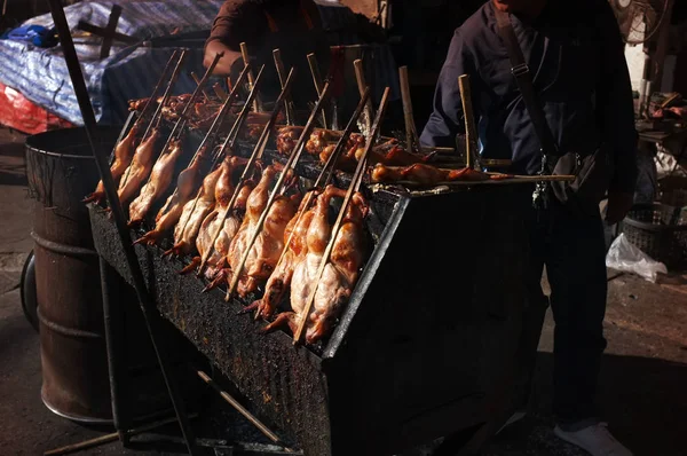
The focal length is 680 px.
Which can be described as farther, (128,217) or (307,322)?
(128,217)

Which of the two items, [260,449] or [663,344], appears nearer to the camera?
[260,449]

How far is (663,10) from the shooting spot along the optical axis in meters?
7.86

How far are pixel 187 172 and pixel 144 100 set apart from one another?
1.23 meters

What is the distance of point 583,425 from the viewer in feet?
13.1

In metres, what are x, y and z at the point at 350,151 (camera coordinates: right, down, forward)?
(0.03, -0.32, 2.88)

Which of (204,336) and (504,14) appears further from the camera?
(504,14)

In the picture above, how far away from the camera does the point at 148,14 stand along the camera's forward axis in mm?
10375

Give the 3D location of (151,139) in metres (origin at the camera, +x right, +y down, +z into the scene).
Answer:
(-1.10, -0.51, 3.88)

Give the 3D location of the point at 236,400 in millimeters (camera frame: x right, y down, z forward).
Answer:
(-668, 1075, 4227)

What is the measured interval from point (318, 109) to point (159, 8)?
28.8 feet

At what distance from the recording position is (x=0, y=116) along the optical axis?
11242mm

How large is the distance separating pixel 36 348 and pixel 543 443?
3.92 m

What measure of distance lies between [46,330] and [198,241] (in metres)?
1.97

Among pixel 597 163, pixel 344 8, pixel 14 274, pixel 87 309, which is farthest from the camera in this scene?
pixel 344 8

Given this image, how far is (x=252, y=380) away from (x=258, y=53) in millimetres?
3404

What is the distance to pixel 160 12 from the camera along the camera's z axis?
416 inches

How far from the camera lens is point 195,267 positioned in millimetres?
2863

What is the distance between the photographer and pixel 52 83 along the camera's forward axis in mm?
9828

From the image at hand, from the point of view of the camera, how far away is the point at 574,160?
3.48 m

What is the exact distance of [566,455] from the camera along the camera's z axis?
13.4ft

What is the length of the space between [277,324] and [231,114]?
2.03m

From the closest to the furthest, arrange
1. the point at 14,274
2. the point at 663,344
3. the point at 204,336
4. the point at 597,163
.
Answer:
the point at 204,336
the point at 597,163
the point at 663,344
the point at 14,274
